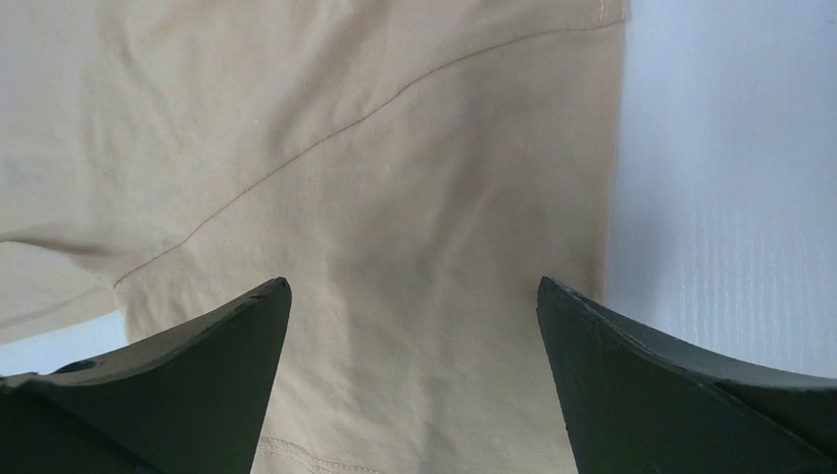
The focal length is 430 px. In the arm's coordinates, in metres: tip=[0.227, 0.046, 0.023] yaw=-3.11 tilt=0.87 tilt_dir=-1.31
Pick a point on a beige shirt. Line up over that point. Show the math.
Beige shirt: at (355, 147)
Where the gripper would land: (422, 281)
Gap right in the picture ≈ -0.026 m
Gap up in the picture ≈ 0.052 m
Picture right, in the arm's axes = (cos(yaw), sin(yaw)) = (cos(-3.11), sin(-3.11)) = (-1.000, -0.032)
Picture up, in the arm's axes = (-sin(yaw), cos(yaw)) = (0.032, -1.000)
Move = gap right × picture right + gap up × picture up = -0.026 × (-1.000, -0.032) + 0.052 × (0.032, -1.000) = (0.028, -0.051) m
Target = tip + move = (0.227, 0.046) + (0.028, -0.051) = (0.255, -0.005) m
Distance to move = √(0.028² + (-0.051)²) = 0.058 m
Already lined up (within 0.02 m)? 0.058 ≥ 0.02, so no
